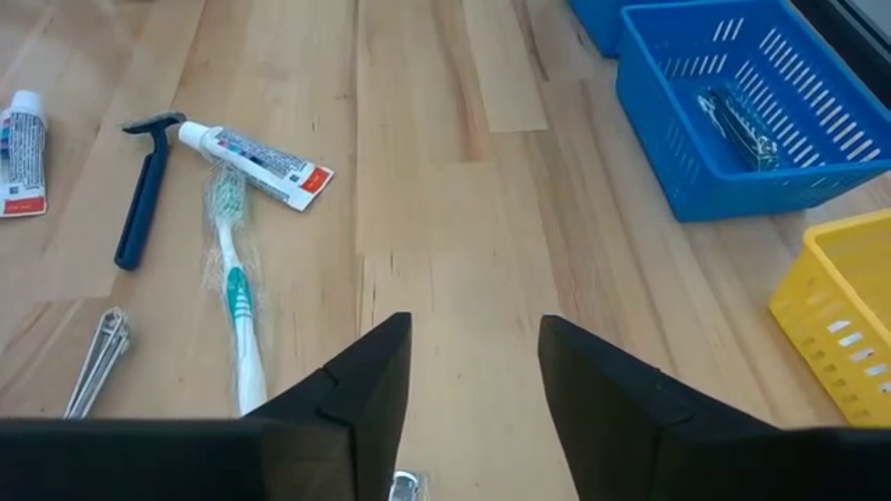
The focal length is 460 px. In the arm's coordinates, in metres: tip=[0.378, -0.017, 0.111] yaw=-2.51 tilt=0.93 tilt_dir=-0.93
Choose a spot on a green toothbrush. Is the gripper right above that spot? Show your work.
Green toothbrush: at (238, 301)
Where the gripper would land: (468, 436)
Offset right in the picture: about -0.119 m
Offset up in the picture: about 0.065 m
Picture right, in the arm's axes = (cos(yaw), sin(yaw)) = (cos(-2.51), sin(-2.51)) = (-0.807, -0.590)
Picture up, in the arm's axes = (-sin(yaw), cos(yaw)) = (0.590, -0.807)
Move = offset right * picture right + offset up * picture up = -0.119 * (-0.807, -0.590) + 0.065 * (0.590, -0.807) = (0.134, 0.018) m
Target = tip + move = (0.378, -0.017) + (0.134, 0.018) = (0.512, 0.001) m
Length of the move = sqrt(0.134^2 + 0.018^2) = 0.135 m
Lined up (within 0.02 m)? 0.135 >= 0.02, so no
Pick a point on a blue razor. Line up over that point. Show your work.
Blue razor: at (139, 188)
Where the gripper would land: (468, 436)
Offset right in the picture: about -0.200 m
Offset up in the picture: about 0.143 m
Picture right, in the arm's axes = (cos(yaw), sin(yaw)) = (cos(-2.51), sin(-2.51)) = (-0.807, -0.590)
Picture up, in the arm's axes = (-sin(yaw), cos(yaw)) = (0.590, -0.807)
Move = offset right * picture right + offset up * picture up = -0.200 * (-0.807, -0.590) + 0.143 * (0.590, -0.807) = (0.246, 0.003) m
Target = tip + move = (0.378, -0.017) + (0.246, 0.003) = (0.624, -0.014) m
Length of the move = sqrt(0.246^2 + 0.003^2) = 0.246 m
Lined up to begin with (within 0.02 m)? 0.246 >= 0.02, so no
